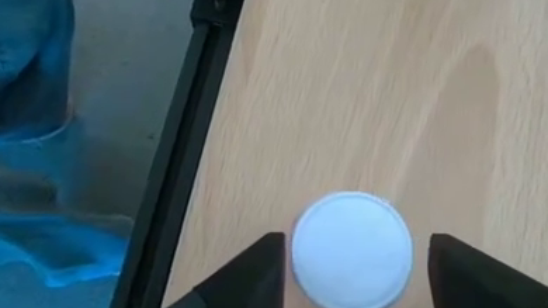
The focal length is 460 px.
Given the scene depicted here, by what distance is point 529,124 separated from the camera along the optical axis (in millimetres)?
167

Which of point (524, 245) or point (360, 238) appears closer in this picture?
point (360, 238)

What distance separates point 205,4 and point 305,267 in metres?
0.152

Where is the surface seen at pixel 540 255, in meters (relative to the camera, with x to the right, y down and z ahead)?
(0.095, 0.036, 0.153)

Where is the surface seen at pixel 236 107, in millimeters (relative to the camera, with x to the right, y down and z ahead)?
(-13, -17, 169)

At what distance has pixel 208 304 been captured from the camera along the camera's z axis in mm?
73

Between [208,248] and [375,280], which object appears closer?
[375,280]

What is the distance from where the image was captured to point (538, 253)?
15.3 centimetres

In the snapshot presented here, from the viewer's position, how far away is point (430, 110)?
169mm

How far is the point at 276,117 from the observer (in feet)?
0.553

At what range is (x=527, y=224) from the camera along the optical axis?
0.156 m

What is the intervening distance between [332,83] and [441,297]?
0.320ft

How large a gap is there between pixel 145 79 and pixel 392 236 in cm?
78.4

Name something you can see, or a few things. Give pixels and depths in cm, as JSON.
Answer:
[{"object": "white-capped bottle", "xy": [351, 253], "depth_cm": 9.2}]

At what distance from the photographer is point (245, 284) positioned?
0.266ft

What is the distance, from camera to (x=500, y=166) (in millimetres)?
163

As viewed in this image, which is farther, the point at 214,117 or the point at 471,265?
the point at 214,117

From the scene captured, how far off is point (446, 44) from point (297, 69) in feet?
0.196
